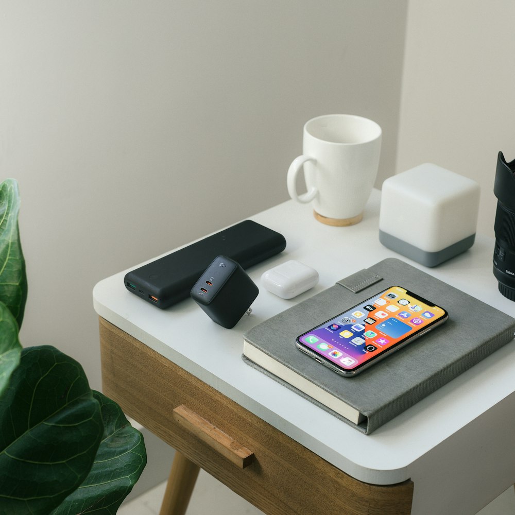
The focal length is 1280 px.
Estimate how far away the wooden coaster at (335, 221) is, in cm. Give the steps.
Edge pixels: (314, 216), (362, 219)
True span across the line of sight ≈ 5.6 cm
Span in the image = √((362 − 314)² + (219 − 216)²) = 48 px
Depth = focal length × true span / span in the image = 1280 × 5.6 / 48 = 149.3 cm
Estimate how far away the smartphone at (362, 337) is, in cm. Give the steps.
Edge pixels: (296, 346), (447, 314)
True span across the line of sight ≈ 15.4 cm
Span in the image = √((447 − 296)² + (346 − 314)²) = 154 px
Depth = focal length × true span / span in the image = 1280 × 15.4 / 154 = 128.0 cm
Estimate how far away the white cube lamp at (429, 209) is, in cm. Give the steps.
Edge pixels: (429, 163), (429, 267)
True span across the line of sight ≈ 11.4 cm
Span in the image = 267 − 163 = 104 px
Depth = focal length × true span / span in the image = 1280 × 11.4 / 104 = 140.3 cm
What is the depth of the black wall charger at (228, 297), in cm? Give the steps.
Edge pixels: (244, 270), (206, 313)
True span across the line of sight ≈ 5.9 cm
Span in the image = √((244 − 206)² + (313 − 270)²) = 57 px
Depth = focal length × true span / span in the image = 1280 × 5.9 / 57 = 132.5 cm
